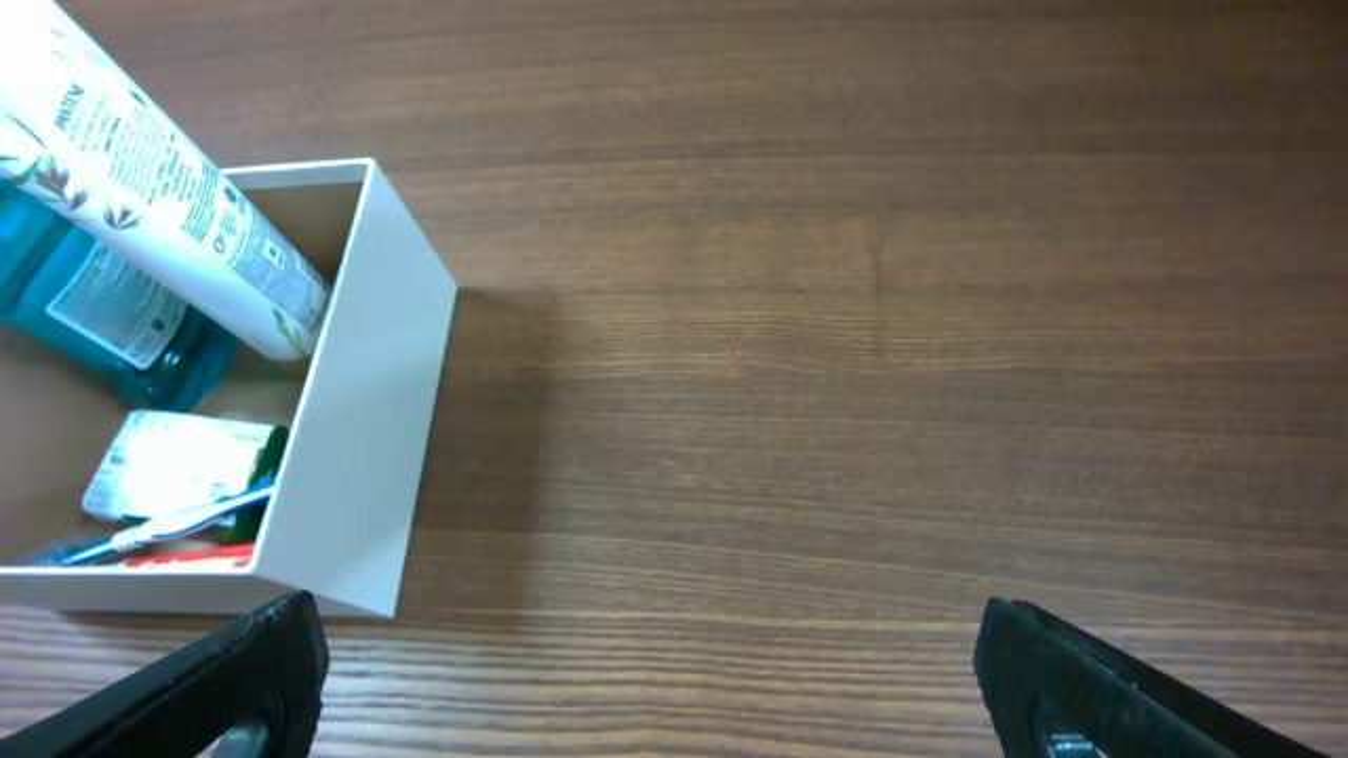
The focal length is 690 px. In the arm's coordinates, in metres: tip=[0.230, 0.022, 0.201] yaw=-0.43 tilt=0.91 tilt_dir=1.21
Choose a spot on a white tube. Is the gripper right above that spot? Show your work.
White tube: pixel (100, 156)
Where the gripper would land: (714, 694)
Offset right in the image ≈ -0.207 m
Offset up in the image ≈ 0.164 m
Image right, in the arm's axes = (cos(yaw), sin(yaw)) = (cos(-0.43), sin(-0.43)) = (0.909, -0.417)
Image up, in the arm's axes = (-sin(yaw), cos(yaw)) = (0.417, 0.909)
Move = offset right × image right + offset up × image up = -0.207 × (0.909, -0.417) + 0.164 × (0.417, 0.909) = (-0.120, 0.235) m
Target = tip + move = (0.230, 0.022) + (-0.120, 0.235) = (0.110, 0.257) m
Distance to move = √((-0.120)² + 0.235²) = 0.264 m
Lined up (within 0.02 m)? 0.264 ≥ 0.02, so no
